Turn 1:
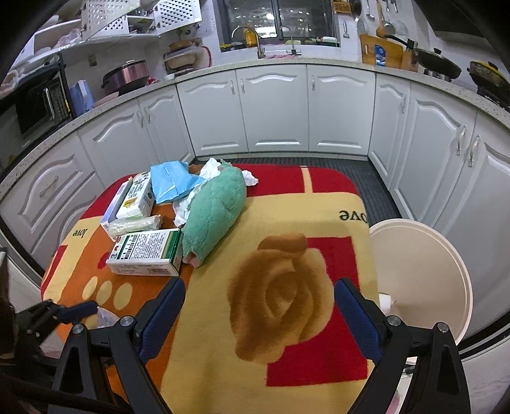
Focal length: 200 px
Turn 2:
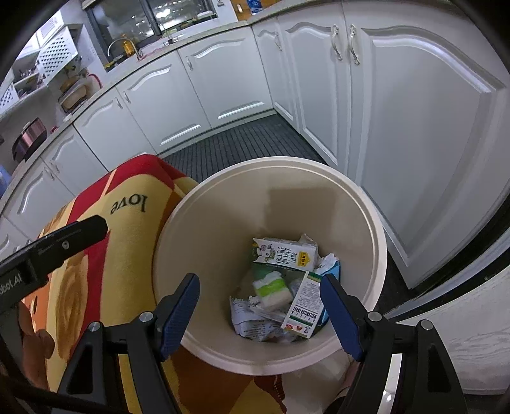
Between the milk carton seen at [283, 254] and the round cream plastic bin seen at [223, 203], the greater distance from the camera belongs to the milk carton.
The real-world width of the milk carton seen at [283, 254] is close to 5 cm.
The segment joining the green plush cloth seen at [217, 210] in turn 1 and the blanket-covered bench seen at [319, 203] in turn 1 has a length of 14 cm.
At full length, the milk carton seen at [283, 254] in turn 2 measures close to 12 cm.
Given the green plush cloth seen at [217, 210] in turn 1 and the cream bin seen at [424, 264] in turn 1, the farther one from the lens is the cream bin.
